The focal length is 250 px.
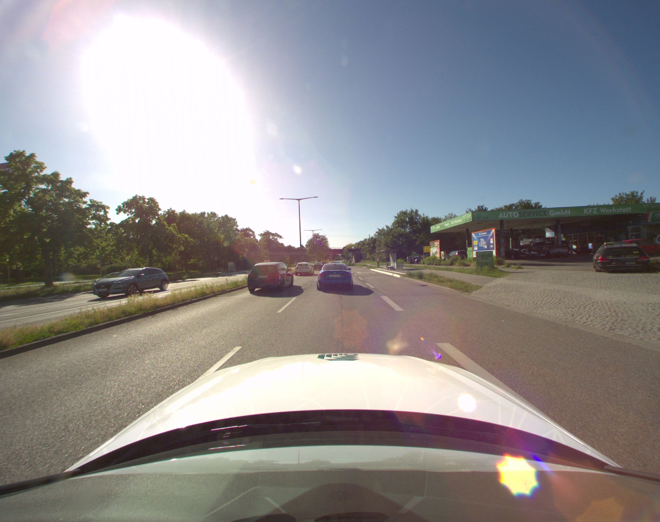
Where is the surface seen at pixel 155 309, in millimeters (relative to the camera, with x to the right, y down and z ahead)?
(-5696, 1572, 7877)

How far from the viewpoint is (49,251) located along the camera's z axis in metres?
23.0

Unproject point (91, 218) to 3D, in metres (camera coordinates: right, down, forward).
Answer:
(-23.36, -3.89, 23.76)

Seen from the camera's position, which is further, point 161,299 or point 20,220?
point 20,220

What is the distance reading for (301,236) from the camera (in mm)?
41117

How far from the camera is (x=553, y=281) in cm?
1163

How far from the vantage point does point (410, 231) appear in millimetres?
60211

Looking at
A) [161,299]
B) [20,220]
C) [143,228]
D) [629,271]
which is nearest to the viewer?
[161,299]

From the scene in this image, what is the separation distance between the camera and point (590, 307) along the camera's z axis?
6.71 meters

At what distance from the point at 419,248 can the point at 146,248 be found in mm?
51393

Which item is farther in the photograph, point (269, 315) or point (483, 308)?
point (483, 308)

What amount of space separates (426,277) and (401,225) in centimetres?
4692

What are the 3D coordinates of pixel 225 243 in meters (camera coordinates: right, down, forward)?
(-25.32, -3.77, 57.37)

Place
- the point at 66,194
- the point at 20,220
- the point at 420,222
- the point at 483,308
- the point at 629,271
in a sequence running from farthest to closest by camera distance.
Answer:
the point at 420,222 > the point at 66,194 > the point at 20,220 > the point at 629,271 > the point at 483,308

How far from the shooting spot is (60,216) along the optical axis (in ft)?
70.2

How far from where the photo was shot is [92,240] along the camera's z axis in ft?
80.3

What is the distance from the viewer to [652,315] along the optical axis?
553 centimetres

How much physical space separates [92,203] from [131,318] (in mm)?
26149

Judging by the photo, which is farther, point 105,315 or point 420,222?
point 420,222

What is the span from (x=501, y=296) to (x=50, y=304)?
68.9ft

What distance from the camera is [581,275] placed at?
40.9ft

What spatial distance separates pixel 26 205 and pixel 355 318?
32329 mm

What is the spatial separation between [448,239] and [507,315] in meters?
52.7
